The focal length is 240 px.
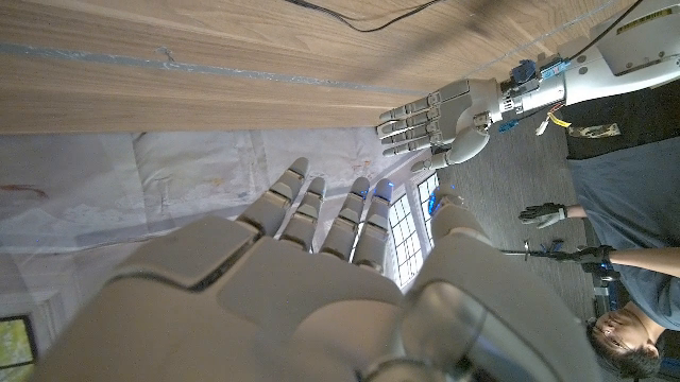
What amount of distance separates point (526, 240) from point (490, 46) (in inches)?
69.62

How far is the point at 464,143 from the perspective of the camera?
0.39m

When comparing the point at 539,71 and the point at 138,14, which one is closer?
the point at 138,14

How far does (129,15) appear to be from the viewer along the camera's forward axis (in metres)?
0.23

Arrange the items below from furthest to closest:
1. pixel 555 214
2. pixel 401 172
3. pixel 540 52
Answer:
1. pixel 555 214
2. pixel 401 172
3. pixel 540 52

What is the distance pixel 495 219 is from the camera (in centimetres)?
191.7

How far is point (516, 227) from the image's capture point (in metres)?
1.80

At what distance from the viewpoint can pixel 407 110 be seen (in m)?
0.44

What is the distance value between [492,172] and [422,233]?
128.0 centimetres

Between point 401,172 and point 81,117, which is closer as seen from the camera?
point 81,117

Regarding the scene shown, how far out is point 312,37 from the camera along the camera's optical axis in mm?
321

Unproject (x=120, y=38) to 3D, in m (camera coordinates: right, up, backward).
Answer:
(-0.241, 0.160, -0.254)

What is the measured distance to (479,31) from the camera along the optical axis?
1.327ft

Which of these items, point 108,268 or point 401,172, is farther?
point 401,172

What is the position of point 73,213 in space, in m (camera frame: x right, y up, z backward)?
(-0.483, -0.024, -0.421)

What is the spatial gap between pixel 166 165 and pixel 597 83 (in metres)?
0.74

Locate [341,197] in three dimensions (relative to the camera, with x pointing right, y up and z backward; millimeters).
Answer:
(-9, 4, -772)

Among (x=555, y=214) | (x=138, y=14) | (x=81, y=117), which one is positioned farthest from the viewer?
(x=555, y=214)

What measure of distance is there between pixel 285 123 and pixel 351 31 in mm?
361

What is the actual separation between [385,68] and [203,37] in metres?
0.31

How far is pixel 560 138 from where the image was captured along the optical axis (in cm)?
153.8

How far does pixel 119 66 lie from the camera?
293mm

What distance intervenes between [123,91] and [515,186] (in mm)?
2157
